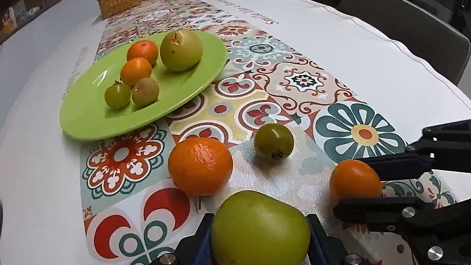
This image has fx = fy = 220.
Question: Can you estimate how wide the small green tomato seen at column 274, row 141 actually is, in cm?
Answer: 2.8 cm

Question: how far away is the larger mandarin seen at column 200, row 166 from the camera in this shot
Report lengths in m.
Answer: 0.117 m

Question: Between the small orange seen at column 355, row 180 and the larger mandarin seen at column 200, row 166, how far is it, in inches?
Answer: 3.5 in

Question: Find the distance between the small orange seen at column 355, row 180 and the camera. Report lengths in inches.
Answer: 4.6 in

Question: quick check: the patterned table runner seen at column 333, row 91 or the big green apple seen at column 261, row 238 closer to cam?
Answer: The big green apple

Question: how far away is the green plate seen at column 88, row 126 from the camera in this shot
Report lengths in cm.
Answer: 15.6 cm

